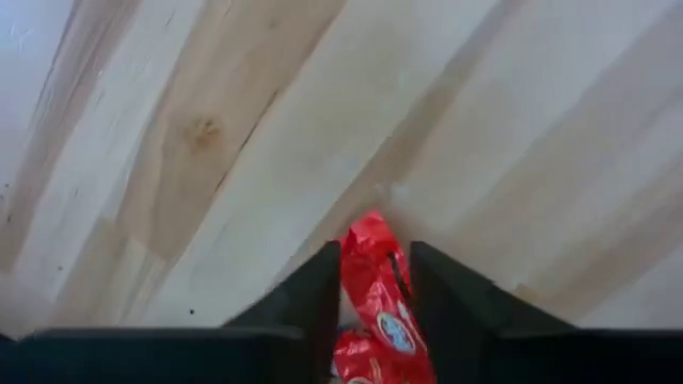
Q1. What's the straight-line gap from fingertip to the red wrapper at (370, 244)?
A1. 29 mm.

